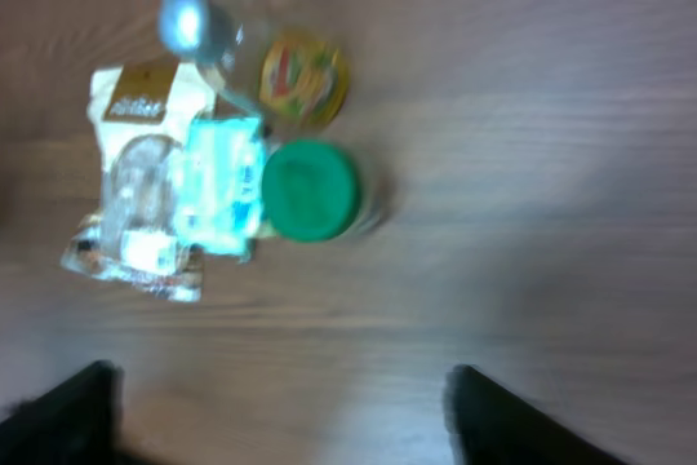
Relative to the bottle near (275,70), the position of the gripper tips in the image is lower.
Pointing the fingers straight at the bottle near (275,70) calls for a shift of 1.2 cm left and 5.5 cm up.
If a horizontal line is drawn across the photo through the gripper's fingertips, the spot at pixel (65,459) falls below it.
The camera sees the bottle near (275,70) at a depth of 24.6 cm.
